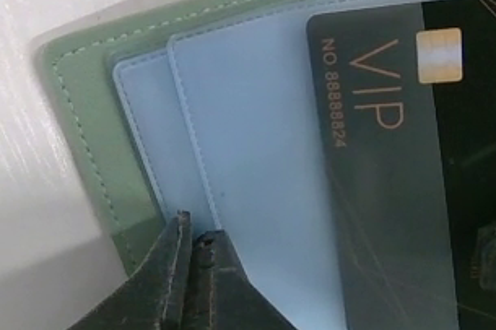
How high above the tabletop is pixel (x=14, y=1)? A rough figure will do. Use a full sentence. Pixel (x=14, y=1) is 0 centimetres above the tabletop.
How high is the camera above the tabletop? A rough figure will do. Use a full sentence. The lens's height over the tabletop is 14 centimetres.
